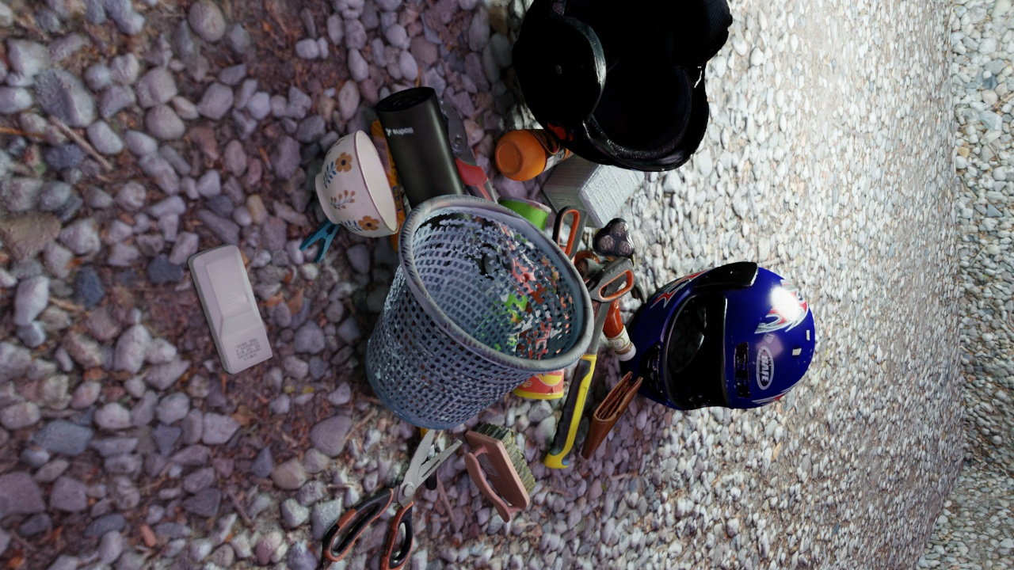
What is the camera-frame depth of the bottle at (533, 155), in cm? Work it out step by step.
Edges: (494, 154), (571, 154)
Physical size parallel to the image plane ≈ 10.4 cm
Apparent size = 571 - 494 = 77 px
Focal length ≈ 730 px
Depth = focal length × physical size / apparent size = 730 × 10.4 / 77 = 98.6 cm
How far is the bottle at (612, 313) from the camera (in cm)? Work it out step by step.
Edges: (588, 251), (620, 361)
Physical size parallel to the image plane ≈ 17.5 cm
Apparent size = √((620 - 588)² + (361 - 251)²) = 115 px
Depth = focal length × physical size / apparent size = 730 × 17.5 / 115 = 111.1 cm
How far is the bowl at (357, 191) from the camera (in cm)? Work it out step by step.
Edges: (342, 137), (376, 238)
Physical size parallel to the image plane ≈ 11.2 cm
Apparent size = √((376 - 342)² + (238 - 137)²) = 107 px
Depth = focal length × physical size / apparent size = 730 × 11.2 / 107 = 76.4 cm
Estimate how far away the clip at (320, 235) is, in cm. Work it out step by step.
Edges: (329, 220), (302, 251)
Physical size parallel to the image plane ≈ 4.5 cm
Apparent size = √((329 - 302)² + (251 - 220)²) = 41 px
Depth = focal length × physical size / apparent size = 730 × 4.5 / 41 = 80.1 cm
